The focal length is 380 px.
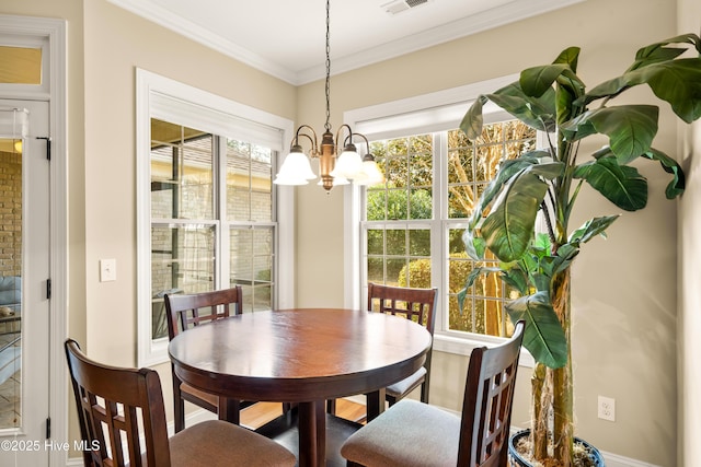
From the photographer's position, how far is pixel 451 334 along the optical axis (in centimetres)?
286

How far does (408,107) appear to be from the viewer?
9.71 feet

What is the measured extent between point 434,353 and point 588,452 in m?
1.14

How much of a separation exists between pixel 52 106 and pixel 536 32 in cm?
294

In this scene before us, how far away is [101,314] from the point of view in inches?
89.8

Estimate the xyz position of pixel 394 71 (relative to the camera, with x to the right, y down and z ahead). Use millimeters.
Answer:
(352, -1287, 3049)

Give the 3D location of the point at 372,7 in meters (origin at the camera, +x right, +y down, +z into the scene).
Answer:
(0.15, -1.49, 2.52)

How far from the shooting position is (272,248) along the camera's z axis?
3602 mm

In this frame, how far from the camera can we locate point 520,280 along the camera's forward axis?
191 centimetres

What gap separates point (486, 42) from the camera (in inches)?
104

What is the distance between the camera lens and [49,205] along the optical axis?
2160mm

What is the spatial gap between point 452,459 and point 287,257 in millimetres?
2483

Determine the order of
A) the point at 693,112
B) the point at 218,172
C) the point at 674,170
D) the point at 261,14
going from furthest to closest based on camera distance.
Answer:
the point at 218,172
the point at 261,14
the point at 674,170
the point at 693,112

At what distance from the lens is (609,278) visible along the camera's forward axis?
7.25 ft

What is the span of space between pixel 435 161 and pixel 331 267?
50.4 inches

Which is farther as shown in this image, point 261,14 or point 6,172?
point 261,14

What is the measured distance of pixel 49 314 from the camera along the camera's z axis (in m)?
2.16

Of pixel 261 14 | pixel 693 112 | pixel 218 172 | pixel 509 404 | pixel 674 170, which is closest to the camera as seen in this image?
pixel 693 112

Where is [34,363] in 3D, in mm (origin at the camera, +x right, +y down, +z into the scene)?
(-1765, 728, 2145)

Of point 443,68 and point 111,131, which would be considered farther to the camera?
point 443,68

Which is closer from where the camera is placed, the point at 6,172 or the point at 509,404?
the point at 509,404

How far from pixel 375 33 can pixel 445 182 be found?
1.22 metres

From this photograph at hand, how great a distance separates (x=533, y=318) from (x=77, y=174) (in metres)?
2.51
